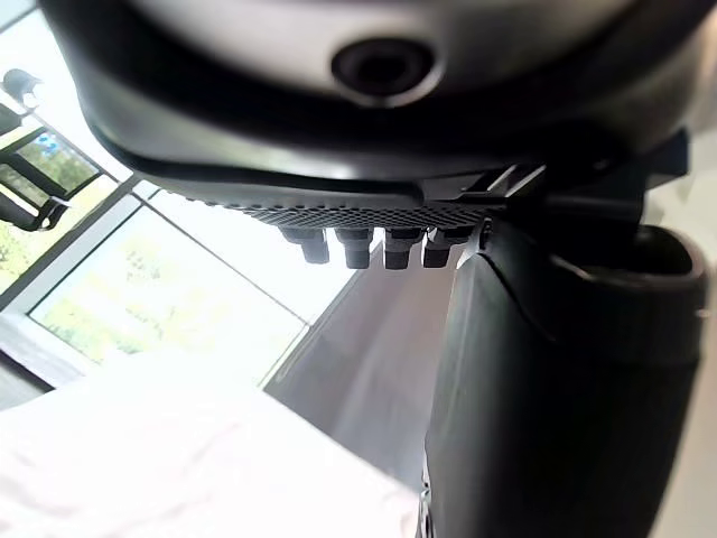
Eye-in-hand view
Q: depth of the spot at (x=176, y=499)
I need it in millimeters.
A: 390 millimeters.
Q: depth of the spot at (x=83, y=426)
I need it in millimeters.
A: 406 millimeters.
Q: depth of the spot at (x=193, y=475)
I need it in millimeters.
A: 450 millimeters.
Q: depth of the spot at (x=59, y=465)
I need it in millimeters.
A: 330 millimeters.
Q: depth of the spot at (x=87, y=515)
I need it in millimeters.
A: 297 millimeters.
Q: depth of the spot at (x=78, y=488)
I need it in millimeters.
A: 319 millimeters.
